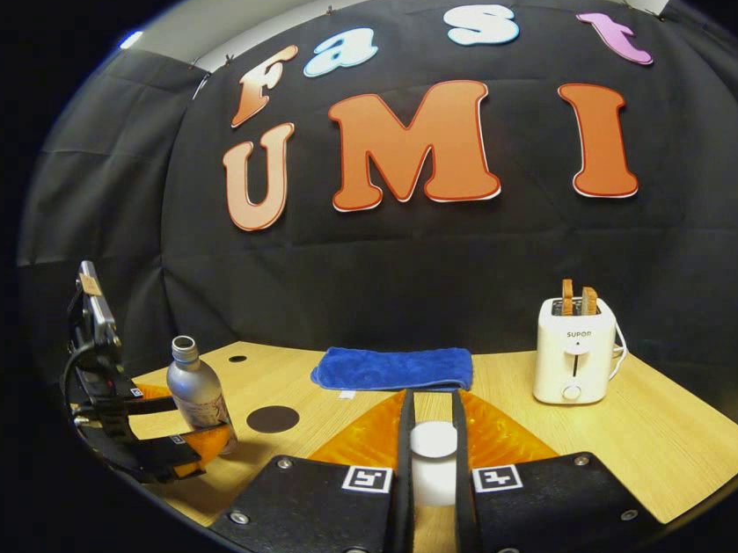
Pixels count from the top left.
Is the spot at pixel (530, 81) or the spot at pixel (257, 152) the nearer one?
the spot at pixel (530, 81)
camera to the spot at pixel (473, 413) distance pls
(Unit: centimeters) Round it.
11 cm
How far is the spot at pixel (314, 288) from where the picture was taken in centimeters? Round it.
66 cm
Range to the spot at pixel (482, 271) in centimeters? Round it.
49 cm
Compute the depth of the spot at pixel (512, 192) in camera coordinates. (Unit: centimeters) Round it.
43 cm
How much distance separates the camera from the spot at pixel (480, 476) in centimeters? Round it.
6 cm
